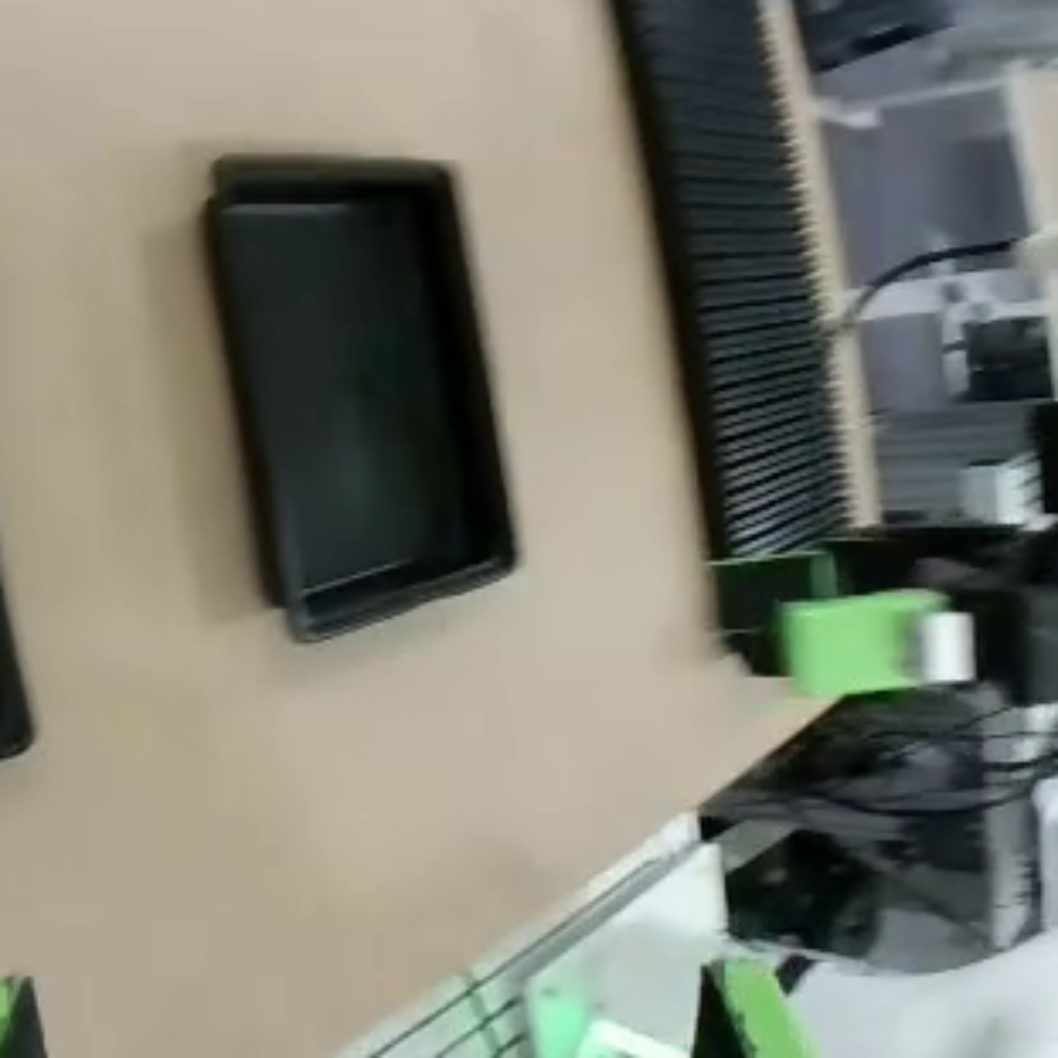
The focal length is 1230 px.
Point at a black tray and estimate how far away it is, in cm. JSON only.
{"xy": [338, 253], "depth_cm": 51.5}
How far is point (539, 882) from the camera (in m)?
0.62
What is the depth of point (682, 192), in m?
0.68
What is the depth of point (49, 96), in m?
0.42
